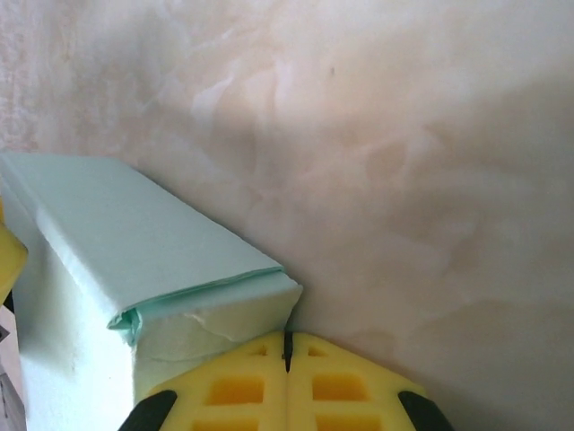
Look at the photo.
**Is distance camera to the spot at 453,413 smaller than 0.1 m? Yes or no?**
yes

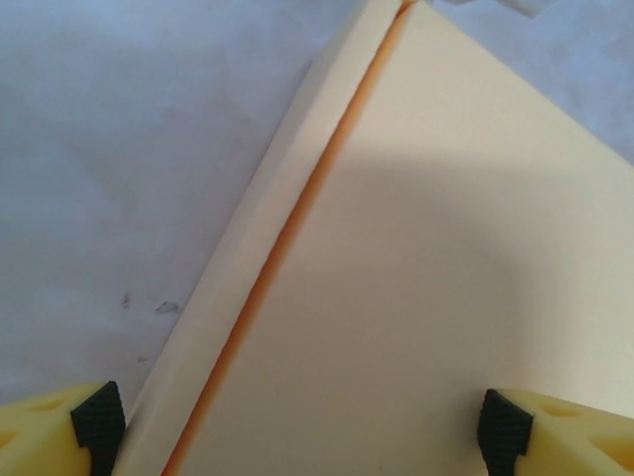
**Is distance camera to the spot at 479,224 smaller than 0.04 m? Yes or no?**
no

